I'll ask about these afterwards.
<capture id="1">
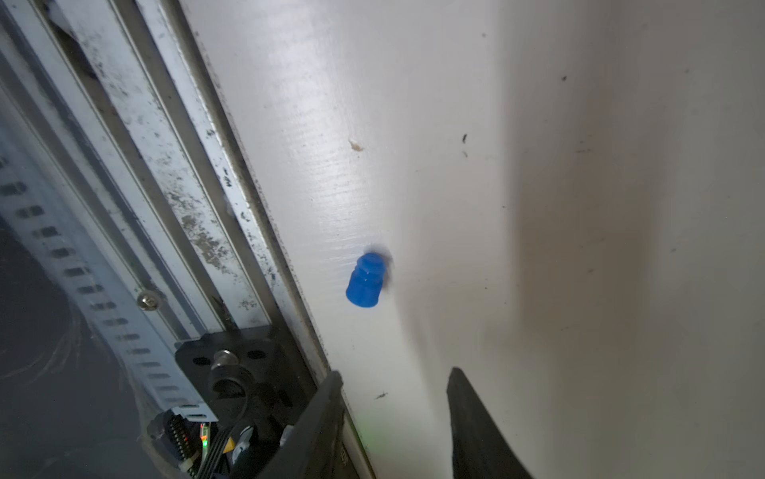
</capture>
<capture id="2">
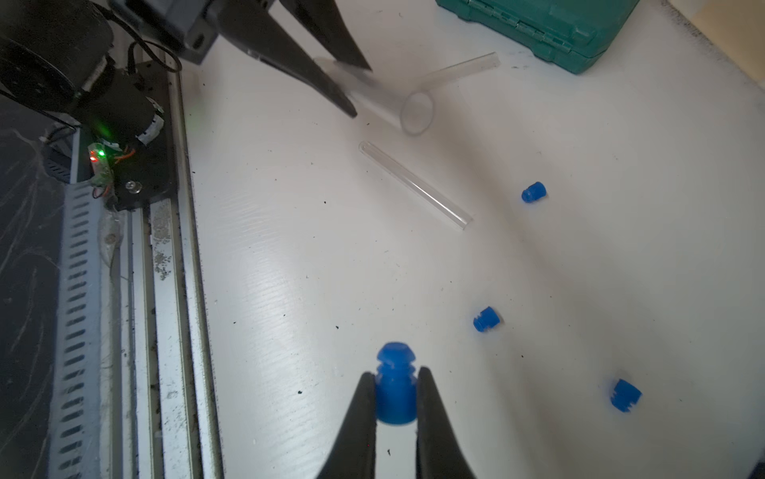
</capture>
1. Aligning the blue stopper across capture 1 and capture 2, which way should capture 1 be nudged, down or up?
down
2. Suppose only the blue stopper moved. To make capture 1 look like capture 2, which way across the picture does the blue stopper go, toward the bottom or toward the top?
toward the bottom
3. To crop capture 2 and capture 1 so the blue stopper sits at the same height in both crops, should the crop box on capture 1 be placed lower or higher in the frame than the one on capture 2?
higher
